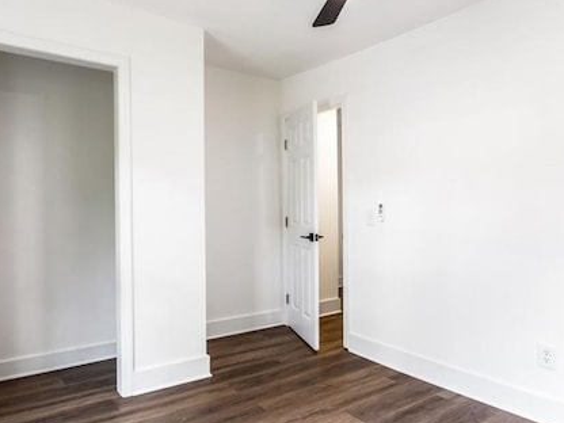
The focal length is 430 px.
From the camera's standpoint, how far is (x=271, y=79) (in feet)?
14.2

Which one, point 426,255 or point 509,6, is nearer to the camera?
point 509,6

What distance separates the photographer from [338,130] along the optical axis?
5076 mm

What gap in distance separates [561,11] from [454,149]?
3.11 ft

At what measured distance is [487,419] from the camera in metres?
2.51

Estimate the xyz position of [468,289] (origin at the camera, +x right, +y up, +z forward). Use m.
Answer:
(1.20, -0.50, 2.82)

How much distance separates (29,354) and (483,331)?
10.4ft

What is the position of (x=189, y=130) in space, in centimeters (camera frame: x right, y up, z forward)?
(-67, 58, 303)

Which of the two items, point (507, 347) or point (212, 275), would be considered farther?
point (212, 275)

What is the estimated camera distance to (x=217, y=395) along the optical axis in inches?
111

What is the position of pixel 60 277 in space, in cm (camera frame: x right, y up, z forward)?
(-173, -51, 332)

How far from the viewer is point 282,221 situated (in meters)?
4.43

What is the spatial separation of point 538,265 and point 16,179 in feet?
11.5

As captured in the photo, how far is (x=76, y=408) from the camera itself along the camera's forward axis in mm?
2624

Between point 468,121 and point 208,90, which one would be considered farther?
point 208,90

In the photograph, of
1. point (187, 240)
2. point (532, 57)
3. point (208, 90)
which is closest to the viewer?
point (532, 57)

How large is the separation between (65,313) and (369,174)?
8.67ft

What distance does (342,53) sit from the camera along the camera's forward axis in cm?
359

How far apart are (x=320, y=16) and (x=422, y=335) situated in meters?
2.24

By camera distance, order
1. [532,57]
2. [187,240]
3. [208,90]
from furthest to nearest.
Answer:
[208,90], [187,240], [532,57]

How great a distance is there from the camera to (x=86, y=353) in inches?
134

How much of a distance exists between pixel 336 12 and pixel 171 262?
75.0 inches

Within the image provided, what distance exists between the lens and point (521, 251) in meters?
2.55
